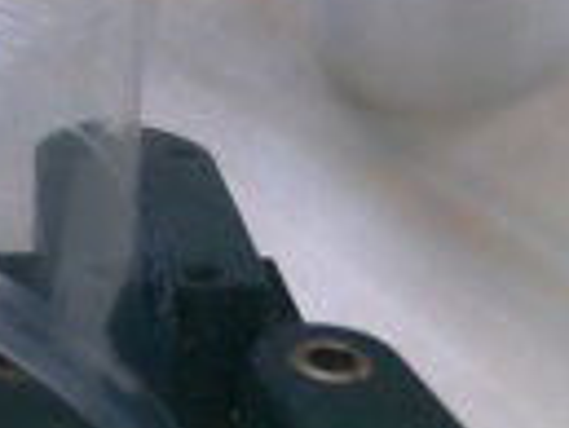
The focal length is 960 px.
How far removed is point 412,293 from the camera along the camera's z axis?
8.53 inches

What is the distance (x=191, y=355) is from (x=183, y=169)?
1.06 inches

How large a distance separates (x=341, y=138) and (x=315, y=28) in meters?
0.028

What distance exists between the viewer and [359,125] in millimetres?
239

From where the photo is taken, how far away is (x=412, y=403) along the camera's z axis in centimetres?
7.2

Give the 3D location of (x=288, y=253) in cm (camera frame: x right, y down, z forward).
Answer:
(0.0, 0.9, 22.4)

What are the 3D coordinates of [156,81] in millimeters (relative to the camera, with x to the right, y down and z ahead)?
(-34, -35, 253)

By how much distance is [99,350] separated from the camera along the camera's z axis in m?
0.075

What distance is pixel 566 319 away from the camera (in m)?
0.211

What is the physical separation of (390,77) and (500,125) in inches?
1.04

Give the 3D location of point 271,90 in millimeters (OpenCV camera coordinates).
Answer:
(-4, -31, 247)

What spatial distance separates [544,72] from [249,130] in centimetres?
6.7

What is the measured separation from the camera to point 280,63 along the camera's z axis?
9.85 inches

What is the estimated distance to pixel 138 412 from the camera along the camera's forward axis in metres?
0.075

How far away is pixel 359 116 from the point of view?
240 millimetres

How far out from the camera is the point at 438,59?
223mm
